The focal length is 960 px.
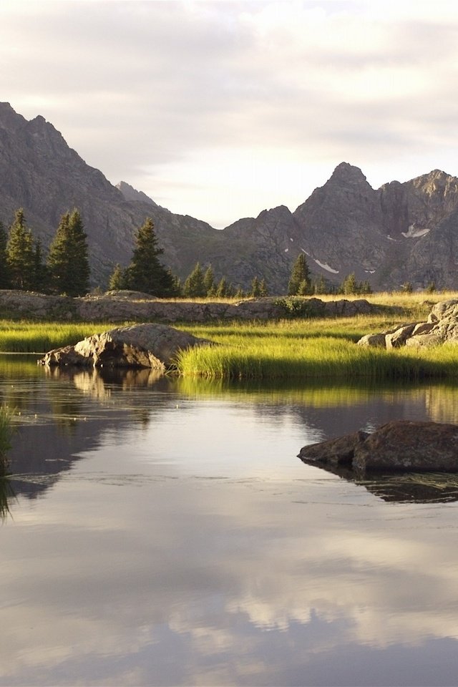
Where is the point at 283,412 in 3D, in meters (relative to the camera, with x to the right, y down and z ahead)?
(1.38, 1.77, 24.55)

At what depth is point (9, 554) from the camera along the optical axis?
1031 centimetres

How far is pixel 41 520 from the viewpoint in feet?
39.1

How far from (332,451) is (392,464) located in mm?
1304

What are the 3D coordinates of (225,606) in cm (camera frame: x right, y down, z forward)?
(-4, 239, 872)

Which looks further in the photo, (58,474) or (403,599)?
(58,474)

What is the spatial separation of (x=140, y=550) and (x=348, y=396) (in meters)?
19.1

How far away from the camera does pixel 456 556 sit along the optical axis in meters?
10.4

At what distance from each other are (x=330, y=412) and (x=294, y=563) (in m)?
14.6

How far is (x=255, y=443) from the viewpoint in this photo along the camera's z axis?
1905 cm

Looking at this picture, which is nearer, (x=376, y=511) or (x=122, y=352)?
(x=376, y=511)

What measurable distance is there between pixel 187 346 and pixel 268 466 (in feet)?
77.1

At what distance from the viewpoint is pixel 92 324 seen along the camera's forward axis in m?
62.4

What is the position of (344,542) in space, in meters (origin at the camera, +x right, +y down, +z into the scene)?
(1.33, 2.28, 11.02)

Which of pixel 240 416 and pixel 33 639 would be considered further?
pixel 240 416

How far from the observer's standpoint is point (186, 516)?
12.2 meters

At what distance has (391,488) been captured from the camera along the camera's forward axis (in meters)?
14.3

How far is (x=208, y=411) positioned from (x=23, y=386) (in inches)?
321

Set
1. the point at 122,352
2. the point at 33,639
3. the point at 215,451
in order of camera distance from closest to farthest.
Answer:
the point at 33,639
the point at 215,451
the point at 122,352

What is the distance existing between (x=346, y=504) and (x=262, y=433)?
7.50m

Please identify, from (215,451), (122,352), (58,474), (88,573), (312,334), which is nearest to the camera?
(88,573)

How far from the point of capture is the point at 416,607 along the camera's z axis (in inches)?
344

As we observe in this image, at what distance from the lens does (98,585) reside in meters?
9.30
